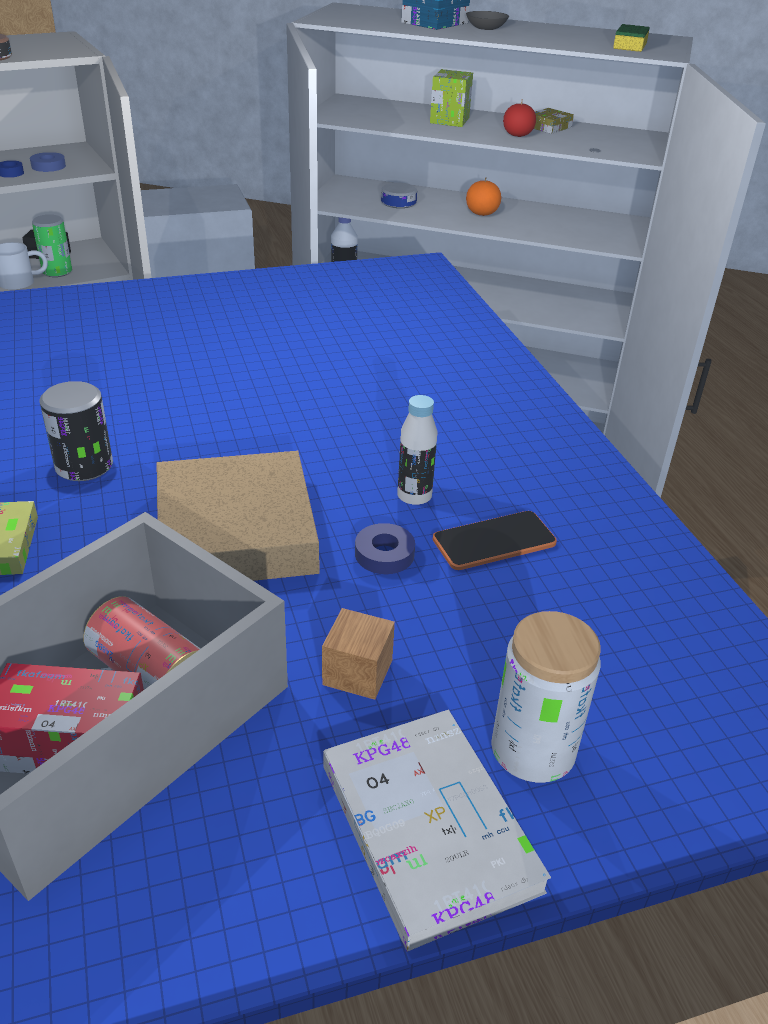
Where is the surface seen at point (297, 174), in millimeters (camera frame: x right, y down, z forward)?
(-181, -707, 1917)

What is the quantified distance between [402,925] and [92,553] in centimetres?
45.1

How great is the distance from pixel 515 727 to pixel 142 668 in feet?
1.153

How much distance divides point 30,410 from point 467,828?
890mm

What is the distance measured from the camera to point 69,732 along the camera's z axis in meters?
0.790

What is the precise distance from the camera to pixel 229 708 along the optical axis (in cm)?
85.7

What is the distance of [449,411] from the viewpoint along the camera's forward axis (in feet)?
4.441

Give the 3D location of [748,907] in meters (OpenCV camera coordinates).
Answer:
(0.571, 0.619, 1.433)

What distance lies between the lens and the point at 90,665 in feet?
3.068

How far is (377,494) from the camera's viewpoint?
3.893 ft

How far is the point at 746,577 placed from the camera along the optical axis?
205.0cm

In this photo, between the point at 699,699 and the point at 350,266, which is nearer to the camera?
the point at 699,699

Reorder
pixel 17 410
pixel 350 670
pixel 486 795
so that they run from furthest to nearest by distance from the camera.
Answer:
pixel 17 410 → pixel 350 670 → pixel 486 795

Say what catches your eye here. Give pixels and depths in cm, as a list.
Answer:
- box [54,709]: 80.8 cm

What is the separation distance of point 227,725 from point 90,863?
167 millimetres

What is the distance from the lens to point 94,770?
0.736 m

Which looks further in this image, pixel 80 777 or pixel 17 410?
pixel 17 410

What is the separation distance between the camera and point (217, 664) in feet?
2.658
